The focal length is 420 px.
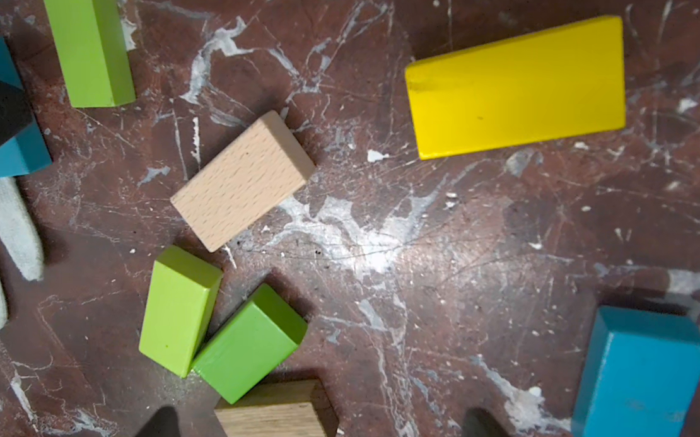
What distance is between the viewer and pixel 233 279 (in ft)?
0.69

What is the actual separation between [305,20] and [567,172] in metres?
0.11

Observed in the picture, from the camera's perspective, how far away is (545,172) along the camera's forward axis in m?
0.16

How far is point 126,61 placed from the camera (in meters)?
0.17

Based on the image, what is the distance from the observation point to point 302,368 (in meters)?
0.22

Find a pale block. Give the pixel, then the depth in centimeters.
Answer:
(244, 178), 16.7 centimeters

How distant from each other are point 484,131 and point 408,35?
4.1 centimetres

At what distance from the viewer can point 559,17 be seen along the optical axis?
0.442ft

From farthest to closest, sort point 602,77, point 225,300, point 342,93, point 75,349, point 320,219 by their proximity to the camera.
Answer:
1. point 75,349
2. point 225,300
3. point 320,219
4. point 342,93
5. point 602,77

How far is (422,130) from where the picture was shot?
144 millimetres

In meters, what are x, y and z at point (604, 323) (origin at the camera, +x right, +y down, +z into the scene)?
(0.091, 0.034, 0.164)

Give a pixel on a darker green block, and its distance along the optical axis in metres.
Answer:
[252,342], 0.202 metres

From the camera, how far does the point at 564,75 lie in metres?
0.13

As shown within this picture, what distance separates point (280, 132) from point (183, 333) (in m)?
0.11

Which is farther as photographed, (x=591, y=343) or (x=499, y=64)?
(x=591, y=343)

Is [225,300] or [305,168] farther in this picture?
[225,300]

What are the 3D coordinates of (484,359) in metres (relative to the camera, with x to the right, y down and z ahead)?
(0.057, 0.056, 0.194)

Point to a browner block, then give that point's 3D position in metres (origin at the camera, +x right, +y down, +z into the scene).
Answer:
(278, 417), at (-0.037, 0.091, 0.218)

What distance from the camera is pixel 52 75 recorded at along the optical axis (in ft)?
0.61

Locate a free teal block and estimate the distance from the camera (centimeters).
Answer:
[638,388], 16.6 centimeters

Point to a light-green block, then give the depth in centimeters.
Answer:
(87,36), 15.9 centimeters

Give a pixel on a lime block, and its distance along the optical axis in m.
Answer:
[180,308], 0.204 m

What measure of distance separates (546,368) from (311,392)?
10.6 centimetres
